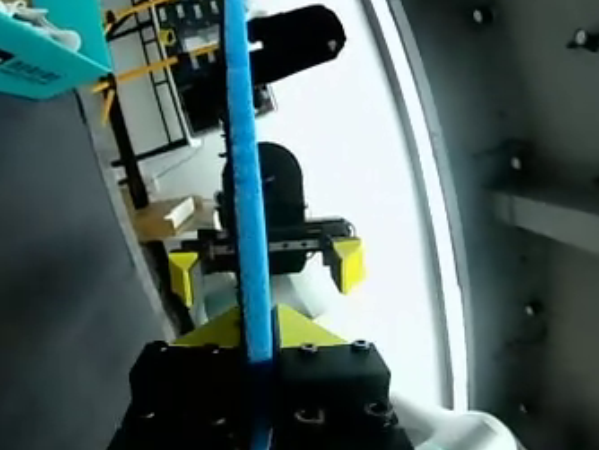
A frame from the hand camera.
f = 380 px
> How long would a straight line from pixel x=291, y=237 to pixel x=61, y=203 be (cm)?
50.6 centimetres.
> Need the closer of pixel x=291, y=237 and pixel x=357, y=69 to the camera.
Pixel x=291, y=237.
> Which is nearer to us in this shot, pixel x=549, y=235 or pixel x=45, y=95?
Pixel x=45, y=95.
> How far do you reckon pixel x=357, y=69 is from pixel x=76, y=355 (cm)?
318.7 centimetres.
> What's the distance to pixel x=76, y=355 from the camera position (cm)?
50.1 centimetres.
